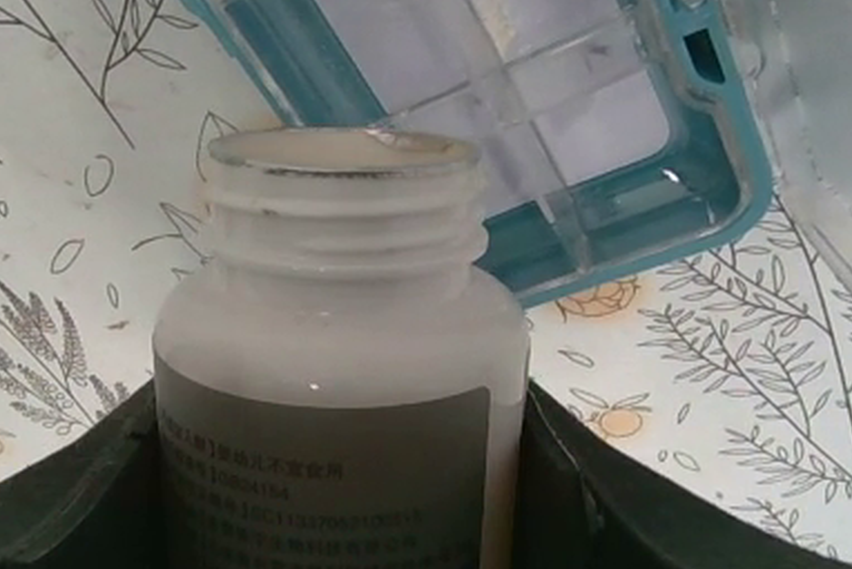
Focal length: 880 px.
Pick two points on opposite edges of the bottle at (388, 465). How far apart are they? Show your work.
Physical span ≈ 4.5 cm
Edges: (163, 465), (516, 465)
Span in pixels = 516 − 163 = 353 px
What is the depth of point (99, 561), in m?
0.091
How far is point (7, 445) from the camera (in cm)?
23.8
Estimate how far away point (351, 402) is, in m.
0.098
